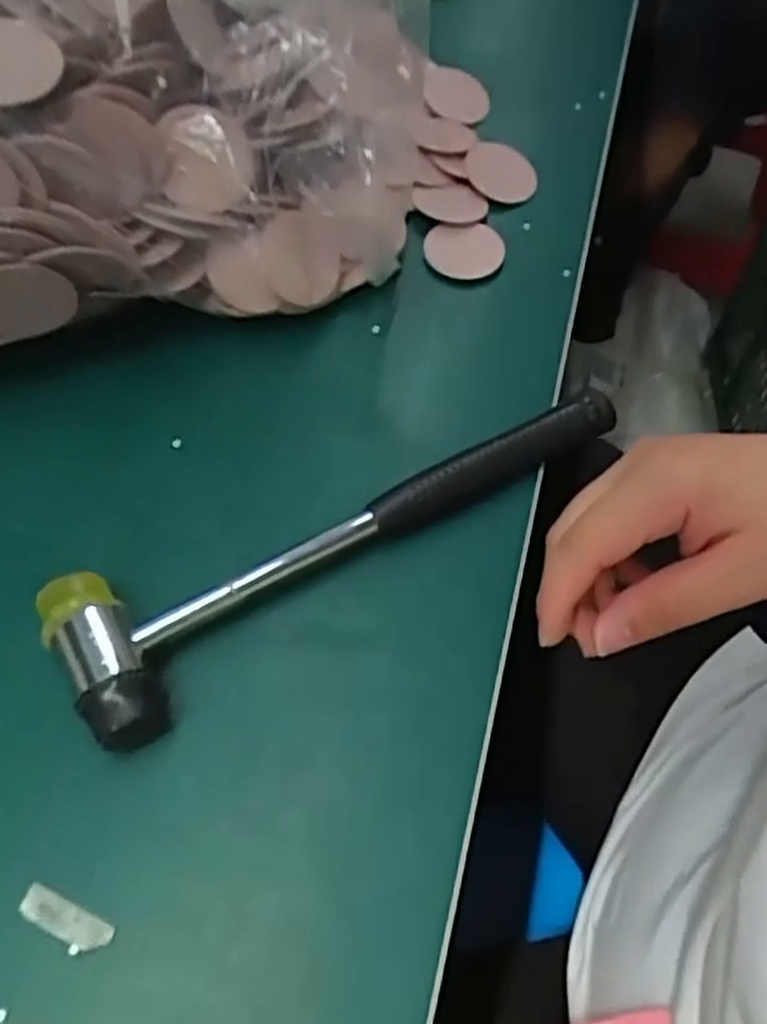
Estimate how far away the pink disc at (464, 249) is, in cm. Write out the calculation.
Opposite edges: (423, 252), (505, 252)
Real size ≈ 4.6 cm
Size in the image = 505 − 423 = 82 px
Focal length ≈ 810 px
Depth = focal length × real size / size in the image = 810 × 4.6 / 82 = 45.4 cm
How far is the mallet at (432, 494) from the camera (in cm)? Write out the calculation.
Opposite edges: (42, 629), (615, 425)
Real size ≈ 26.7 cm
Size in the image = √((615 − 42)² + (629 − 425)²) = 608 px
Depth = focal length × real size / size in the image = 810 × 26.7 / 608 = 35.6 cm
